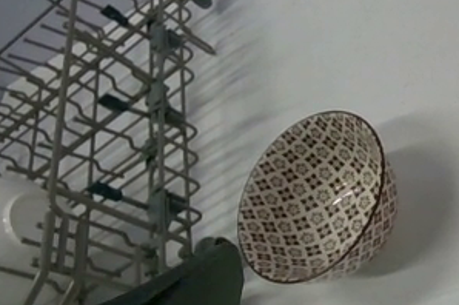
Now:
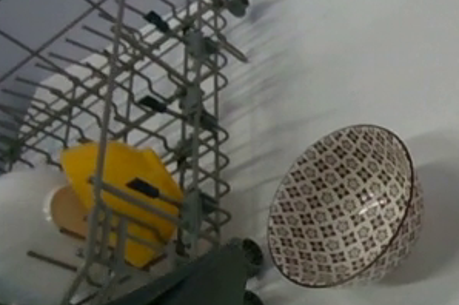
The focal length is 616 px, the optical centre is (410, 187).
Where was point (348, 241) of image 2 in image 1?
[323, 232]
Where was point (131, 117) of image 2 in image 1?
[98, 118]
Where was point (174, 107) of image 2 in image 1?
[141, 105]
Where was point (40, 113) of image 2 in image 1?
[6, 118]
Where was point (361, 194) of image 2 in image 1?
[334, 184]
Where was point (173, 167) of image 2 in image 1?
[141, 167]
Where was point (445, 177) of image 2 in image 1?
[420, 162]
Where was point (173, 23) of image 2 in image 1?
[136, 19]
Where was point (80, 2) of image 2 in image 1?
[39, 0]
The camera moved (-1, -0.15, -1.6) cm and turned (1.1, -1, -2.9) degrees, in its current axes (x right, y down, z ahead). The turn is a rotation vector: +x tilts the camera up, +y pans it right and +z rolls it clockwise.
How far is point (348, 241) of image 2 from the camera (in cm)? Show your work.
Same point in image 1: (323, 232)
Lens distortion: small
With the camera's turn undone = (323, 232) rotated by (-1.1, 1, 2.9) degrees = (331, 240)
Shift in x = 331 − 348 = -17 px
Pixels from centre = 331 − 410 = -79 px
Depth = (focal length × move right − pixels from centre × move ahead) / shift = (616 × (-1) − (-79) × (-1.6)) / (-17) = (-616 − 126.4) / (-17) = -742.4 / (-17) = 43.7 cm
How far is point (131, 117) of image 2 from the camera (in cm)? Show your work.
Same point in image 1: (98, 118)
Lens distortion: small
With the camera's turn undone = (98, 118) rotated by (-1.1, 1, 2.9) degrees = (116, 115)
Shift in x = 116 − 131 = -15 px
Pixels from centre = 116 − 410 = -294 px
Depth = (focal length × move right − pixels from centre × move ahead) / shift = (616 × (-1) − (-294) × (-1.6)) / (-15) = (-616 − 470.4) / (-15) = -1086.4 / (-15) = 72.4 cm
